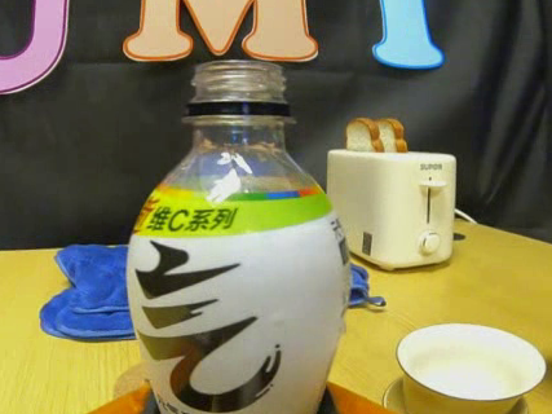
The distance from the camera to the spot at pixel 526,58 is seven hundred fifty-seven millimetres.
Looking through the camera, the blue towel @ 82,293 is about three hundred sixty-eight millimetres away.
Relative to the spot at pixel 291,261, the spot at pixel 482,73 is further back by six hundred seventy-three millimetres.
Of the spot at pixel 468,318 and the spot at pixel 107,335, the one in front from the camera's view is the spot at pixel 107,335.
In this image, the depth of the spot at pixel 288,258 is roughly ninety-three millimetres.
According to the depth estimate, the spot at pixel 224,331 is ninety millimetres from the camera.
